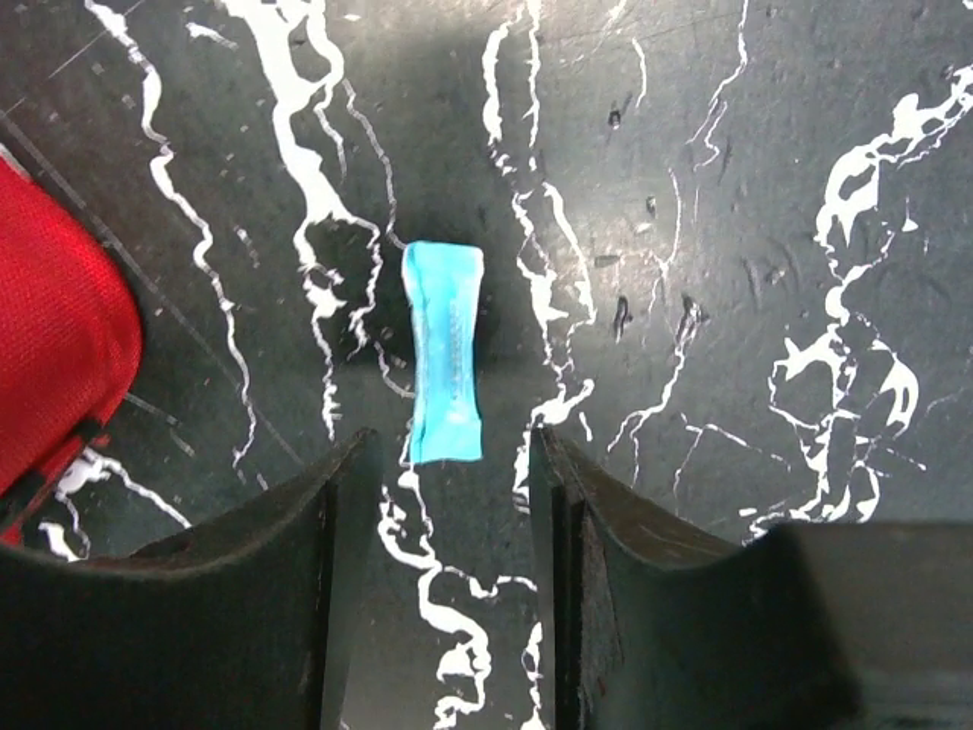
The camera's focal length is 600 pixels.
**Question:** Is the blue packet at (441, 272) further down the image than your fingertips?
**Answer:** no

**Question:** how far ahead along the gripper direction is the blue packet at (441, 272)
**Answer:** about 47 mm

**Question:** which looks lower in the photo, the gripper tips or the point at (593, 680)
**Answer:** the point at (593, 680)

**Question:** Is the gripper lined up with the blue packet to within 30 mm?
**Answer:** yes

